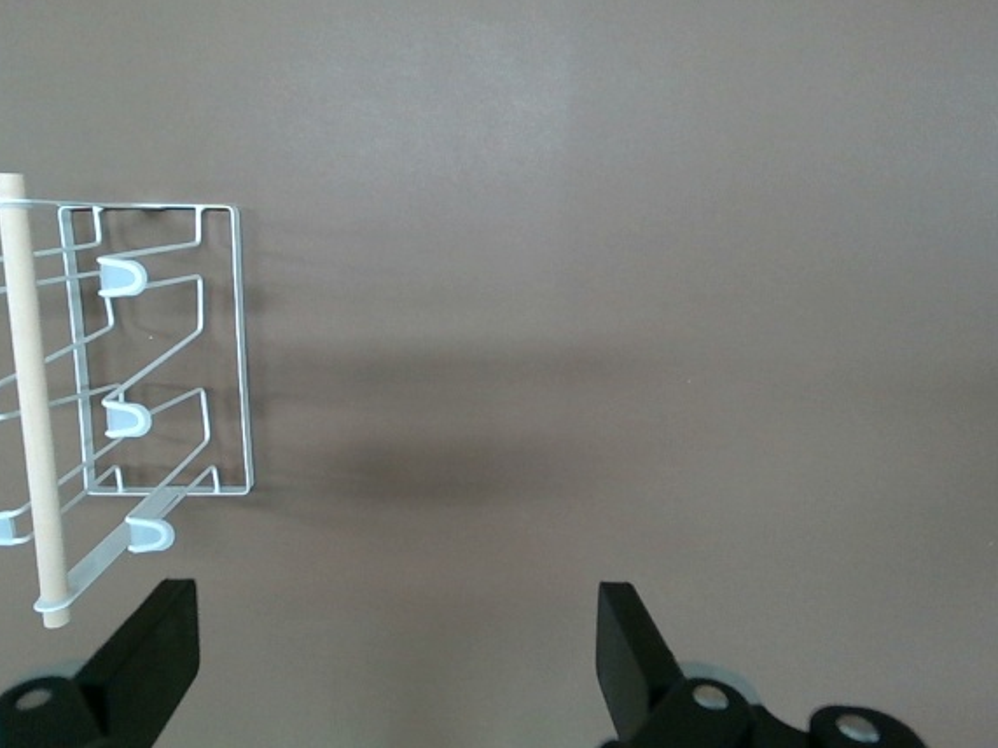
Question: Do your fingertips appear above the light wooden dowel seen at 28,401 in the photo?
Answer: No.

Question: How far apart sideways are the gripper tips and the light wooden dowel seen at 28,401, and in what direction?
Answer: Approximately 21.0 cm left.

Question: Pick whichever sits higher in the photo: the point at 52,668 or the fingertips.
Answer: The fingertips are higher in the photo.

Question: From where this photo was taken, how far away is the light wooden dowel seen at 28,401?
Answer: Somewhere near 35.5 cm.

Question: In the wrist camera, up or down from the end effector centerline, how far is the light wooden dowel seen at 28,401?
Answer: You need 1.1 cm up.

